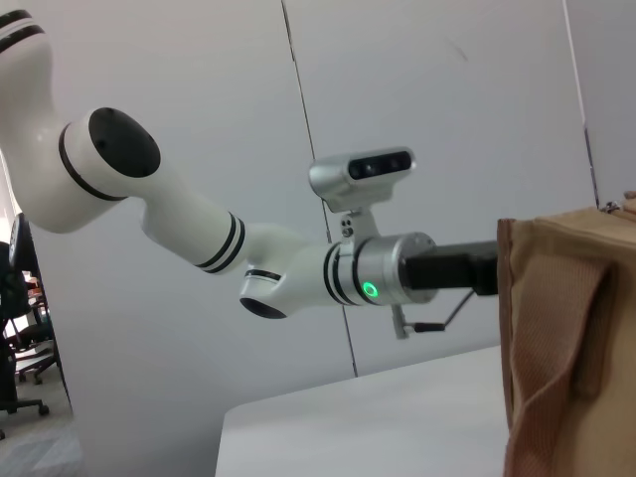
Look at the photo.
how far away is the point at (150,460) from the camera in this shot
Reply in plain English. The z-distance from the camera to the point at (150,460) is 85.3 centimetres.
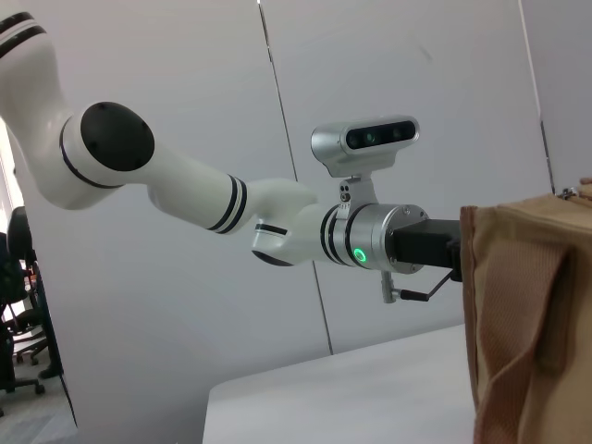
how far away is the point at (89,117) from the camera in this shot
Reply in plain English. The z-distance from the camera to the point at (89,117) is 46.5 centimetres.
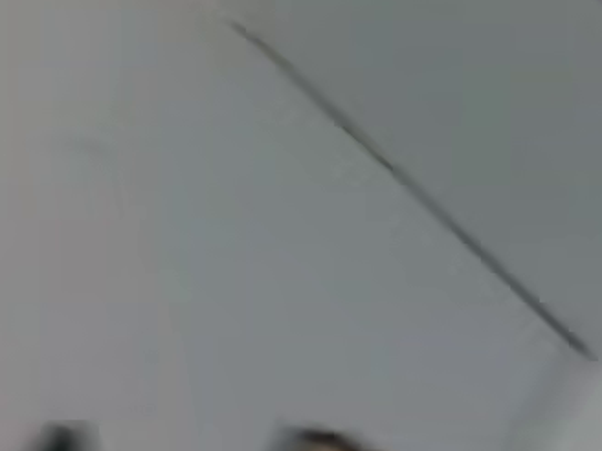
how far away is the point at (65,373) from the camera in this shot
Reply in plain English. The z-distance from the camera to the point at (65,373) is 90.6 centimetres.
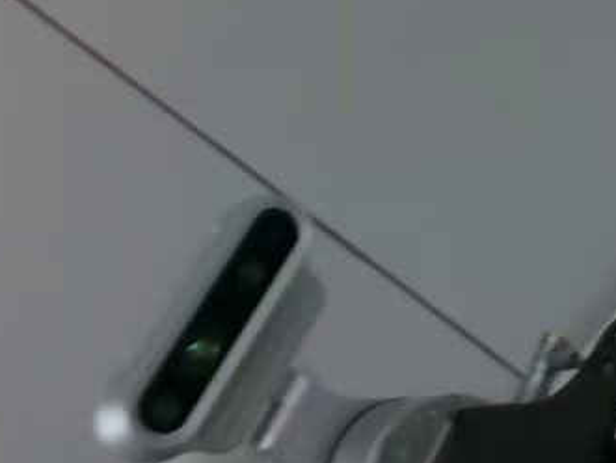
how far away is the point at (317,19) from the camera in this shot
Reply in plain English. The z-distance from the camera to the point at (317,19) is 73.8 centimetres.
